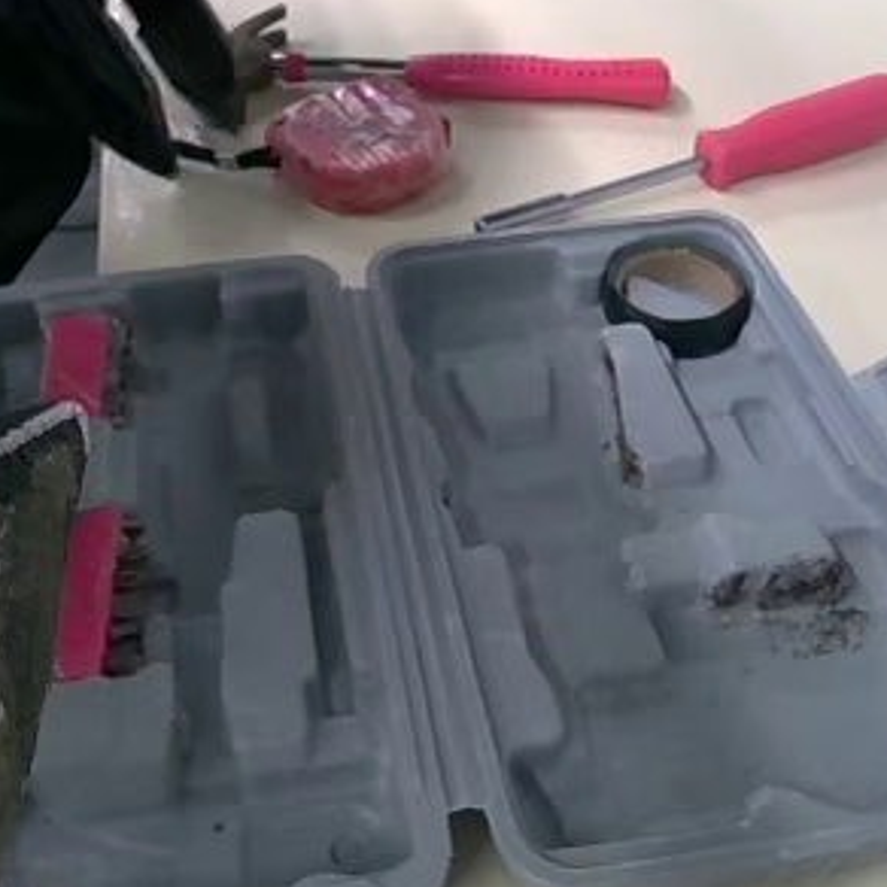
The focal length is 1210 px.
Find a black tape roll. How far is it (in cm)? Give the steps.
Location: (700, 277)
Edge pixels: (613, 261), (742, 328)
Apparent size = √((742 - 613)² + (328 - 261)²) = 145 px
True size ≈ 4.4 cm
Distance = focal length × true size / apparent size = 1210 × 4.4 / 145 = 36.7 cm
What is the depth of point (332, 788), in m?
0.241
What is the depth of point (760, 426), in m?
0.320
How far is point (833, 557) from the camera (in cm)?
27.8
